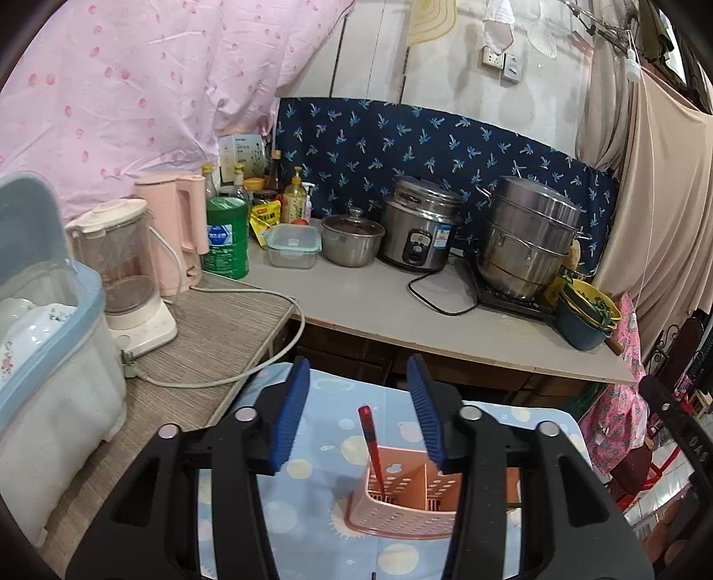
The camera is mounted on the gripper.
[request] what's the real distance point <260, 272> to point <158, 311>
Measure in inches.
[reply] Approx. 12.3 inches.
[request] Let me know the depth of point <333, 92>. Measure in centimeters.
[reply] Approx. 90.8 centimeters.
